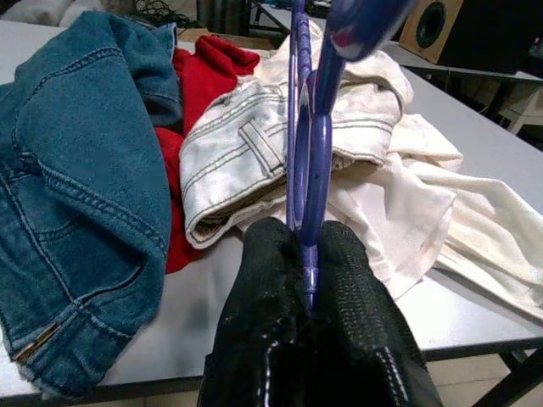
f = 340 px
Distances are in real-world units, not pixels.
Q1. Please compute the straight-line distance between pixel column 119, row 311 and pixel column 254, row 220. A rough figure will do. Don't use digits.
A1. Ten centimetres

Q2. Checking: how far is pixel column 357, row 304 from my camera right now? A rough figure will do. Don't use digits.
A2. Six centimetres

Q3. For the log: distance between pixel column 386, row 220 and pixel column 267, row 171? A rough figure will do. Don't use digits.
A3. Ten centimetres

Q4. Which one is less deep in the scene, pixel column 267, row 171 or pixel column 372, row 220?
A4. Pixel column 267, row 171

